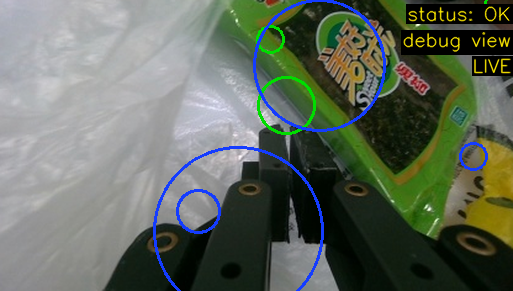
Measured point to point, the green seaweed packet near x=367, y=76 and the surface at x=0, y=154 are 15.6 centimetres apart.
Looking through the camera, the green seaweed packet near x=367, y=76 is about 13.3 centimetres away.
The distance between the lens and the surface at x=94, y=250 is 9.5 centimetres.
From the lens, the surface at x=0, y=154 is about 9.6 centimetres away.
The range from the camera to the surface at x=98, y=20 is 12.3 centimetres.
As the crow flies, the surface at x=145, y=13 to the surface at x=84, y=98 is 5.2 centimetres.
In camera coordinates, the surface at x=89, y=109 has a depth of 11.0 centimetres.
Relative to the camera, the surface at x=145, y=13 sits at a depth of 13.1 centimetres.
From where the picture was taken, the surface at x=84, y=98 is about 11.0 centimetres away.
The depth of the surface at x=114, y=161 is 10.6 centimetres.
